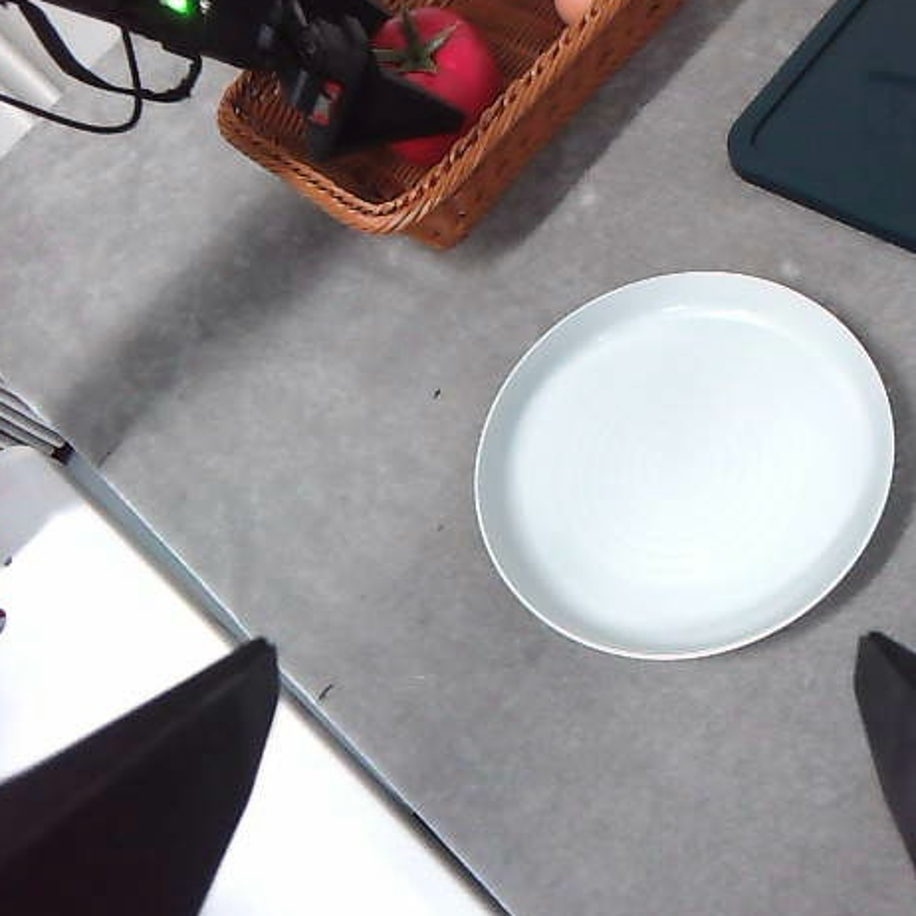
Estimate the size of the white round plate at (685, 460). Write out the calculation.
Actual span ≈ 18.4 cm
Edge pixels: (476, 465), (891, 465)
Span in the image = 891 − 476 = 415 px
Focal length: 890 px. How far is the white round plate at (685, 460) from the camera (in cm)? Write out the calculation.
Distance from the camera = focal length × actual span / span in the image = 890 × 18.4 / 415 = 39.5 cm
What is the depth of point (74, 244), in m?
0.633
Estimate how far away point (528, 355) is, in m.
0.437
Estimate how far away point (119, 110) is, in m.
0.689
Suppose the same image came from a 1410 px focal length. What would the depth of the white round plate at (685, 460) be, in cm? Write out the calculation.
Distance from the camera = focal length × actual span / span in the image = 1410 × 18.4 / 415 = 62.5 cm
